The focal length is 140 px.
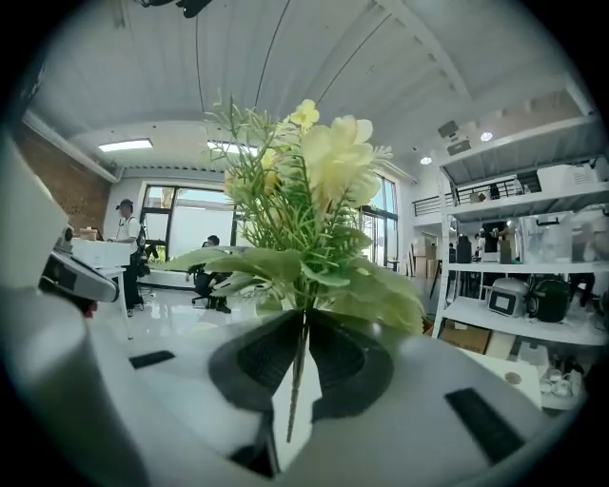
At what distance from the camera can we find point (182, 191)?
9.732 feet

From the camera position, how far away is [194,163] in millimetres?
2504

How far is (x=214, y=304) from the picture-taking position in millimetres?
2161

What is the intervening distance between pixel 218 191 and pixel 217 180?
0.420m

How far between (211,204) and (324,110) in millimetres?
3267

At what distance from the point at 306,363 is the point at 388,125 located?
307.1cm

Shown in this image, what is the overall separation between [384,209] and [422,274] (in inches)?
115.38

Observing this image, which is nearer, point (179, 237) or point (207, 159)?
point (207, 159)

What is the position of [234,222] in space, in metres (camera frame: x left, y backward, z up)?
(1.786, -3.473, 0.500)

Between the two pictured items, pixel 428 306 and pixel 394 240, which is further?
pixel 394 240

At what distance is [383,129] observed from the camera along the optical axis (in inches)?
63.66

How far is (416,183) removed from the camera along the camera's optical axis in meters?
5.865

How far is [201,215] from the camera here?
10.385 feet

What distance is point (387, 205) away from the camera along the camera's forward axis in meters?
5.604

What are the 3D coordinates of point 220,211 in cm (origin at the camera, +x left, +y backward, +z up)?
(214.3, -334.4, 76.6)

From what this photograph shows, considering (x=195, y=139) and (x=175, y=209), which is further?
(x=175, y=209)

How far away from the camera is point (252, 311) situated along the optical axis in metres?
2.272
